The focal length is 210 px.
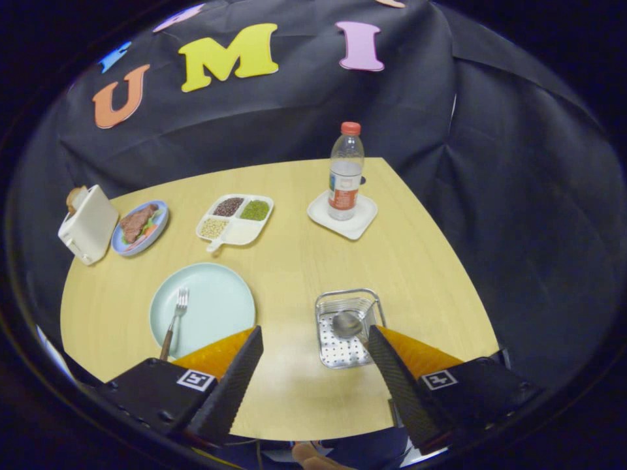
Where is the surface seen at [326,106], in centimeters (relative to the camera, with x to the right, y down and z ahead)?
(3.9, -53.3, 62.5)

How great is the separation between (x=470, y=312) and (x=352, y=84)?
2.787ft

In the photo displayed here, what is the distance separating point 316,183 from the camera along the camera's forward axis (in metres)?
0.575

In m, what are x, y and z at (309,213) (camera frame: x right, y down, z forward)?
(-0.008, -0.055, 0.464)

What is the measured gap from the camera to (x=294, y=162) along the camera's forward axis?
0.673 meters

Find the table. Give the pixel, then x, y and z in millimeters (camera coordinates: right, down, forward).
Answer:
(290, 260), at (-42, 54, 386)

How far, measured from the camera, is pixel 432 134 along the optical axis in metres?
0.696

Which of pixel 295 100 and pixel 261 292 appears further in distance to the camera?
pixel 295 100

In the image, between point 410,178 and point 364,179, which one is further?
point 410,178

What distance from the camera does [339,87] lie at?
0.564 m

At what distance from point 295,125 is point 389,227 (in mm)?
549

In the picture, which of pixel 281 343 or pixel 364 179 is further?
pixel 364 179

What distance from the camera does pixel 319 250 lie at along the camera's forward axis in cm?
40.1

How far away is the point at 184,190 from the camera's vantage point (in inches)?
23.09

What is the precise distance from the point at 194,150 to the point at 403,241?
2.589 feet

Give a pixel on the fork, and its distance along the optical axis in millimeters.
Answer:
(178, 313), 288 millimeters

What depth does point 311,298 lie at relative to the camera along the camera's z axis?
32.9cm

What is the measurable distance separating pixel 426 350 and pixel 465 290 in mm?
320

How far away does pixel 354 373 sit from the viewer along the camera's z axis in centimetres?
23.2

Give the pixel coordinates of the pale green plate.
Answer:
(213,301)

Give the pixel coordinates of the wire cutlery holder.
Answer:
[336, 352]
